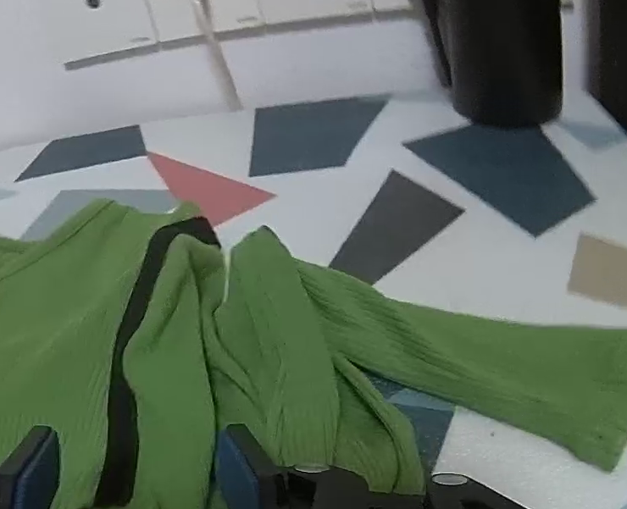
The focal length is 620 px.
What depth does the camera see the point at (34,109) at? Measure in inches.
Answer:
20.0in.
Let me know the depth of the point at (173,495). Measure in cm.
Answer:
16.1cm.
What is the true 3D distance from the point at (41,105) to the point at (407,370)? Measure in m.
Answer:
0.430m.
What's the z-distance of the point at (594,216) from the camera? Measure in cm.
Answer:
31.9cm.
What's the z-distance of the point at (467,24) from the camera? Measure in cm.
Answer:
39.4cm.
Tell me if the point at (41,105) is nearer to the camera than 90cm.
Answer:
Yes.
